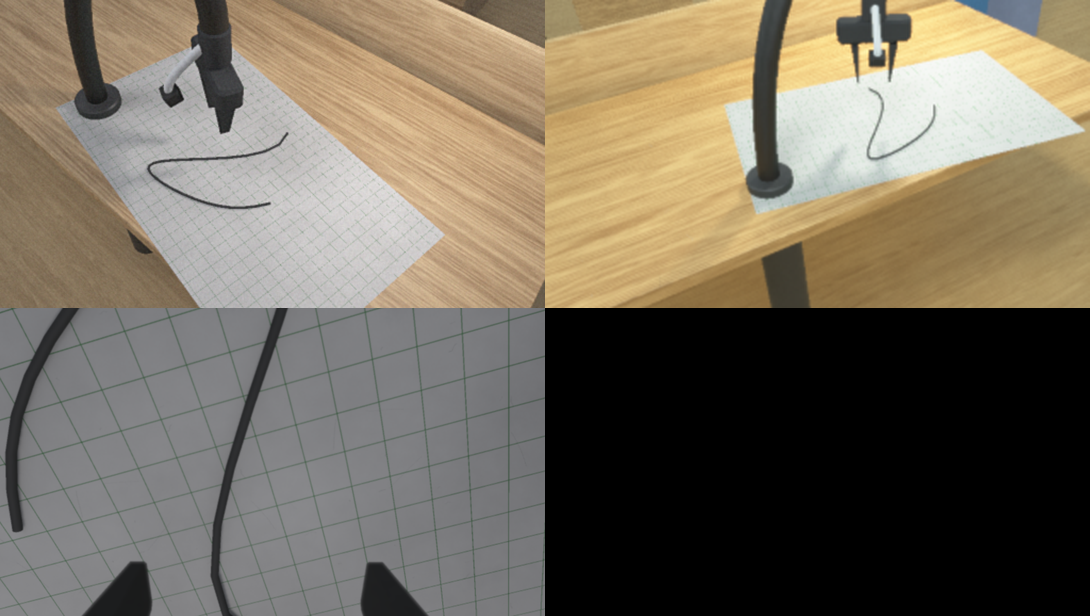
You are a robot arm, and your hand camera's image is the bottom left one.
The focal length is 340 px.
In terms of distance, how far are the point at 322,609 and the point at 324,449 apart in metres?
0.116

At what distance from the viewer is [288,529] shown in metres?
0.206

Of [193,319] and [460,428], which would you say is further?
[460,428]

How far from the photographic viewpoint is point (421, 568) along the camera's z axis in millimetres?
223

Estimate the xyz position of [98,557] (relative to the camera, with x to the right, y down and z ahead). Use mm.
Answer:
(-107, 59, 207)

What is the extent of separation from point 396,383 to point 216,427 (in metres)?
0.097

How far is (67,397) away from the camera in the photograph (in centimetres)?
16.9

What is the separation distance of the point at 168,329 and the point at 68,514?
0.122 meters

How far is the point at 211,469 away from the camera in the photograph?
0.188 m

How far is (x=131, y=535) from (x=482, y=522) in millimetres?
215

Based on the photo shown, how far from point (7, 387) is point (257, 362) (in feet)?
0.409

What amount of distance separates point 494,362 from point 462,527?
100 millimetres

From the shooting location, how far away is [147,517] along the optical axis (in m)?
0.198

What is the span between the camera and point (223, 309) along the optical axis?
0.517 feet

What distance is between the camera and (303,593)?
0.741 feet

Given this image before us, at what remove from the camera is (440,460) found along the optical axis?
0.635ft

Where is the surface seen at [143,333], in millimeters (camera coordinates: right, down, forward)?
(-62, -61, 160)

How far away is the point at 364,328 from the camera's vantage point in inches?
6.46

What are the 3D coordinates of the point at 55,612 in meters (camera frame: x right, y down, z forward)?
(-0.144, 0.100, 0.222)
